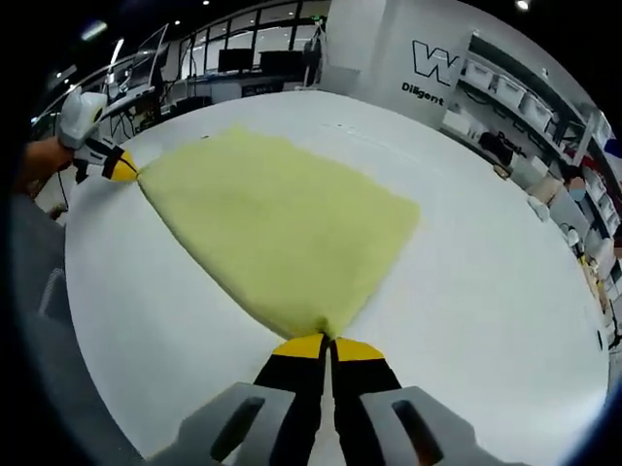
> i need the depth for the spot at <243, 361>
Estimated at 4.2 inches.
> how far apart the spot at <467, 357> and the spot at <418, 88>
It comes to 104.0 inches.
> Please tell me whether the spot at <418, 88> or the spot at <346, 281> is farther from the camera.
The spot at <418, 88> lies farther out.
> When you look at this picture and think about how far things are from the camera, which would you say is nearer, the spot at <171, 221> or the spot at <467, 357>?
That's the spot at <467, 357>.
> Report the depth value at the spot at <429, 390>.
It's about 4.1 inches away.
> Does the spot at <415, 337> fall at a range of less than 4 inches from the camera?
No
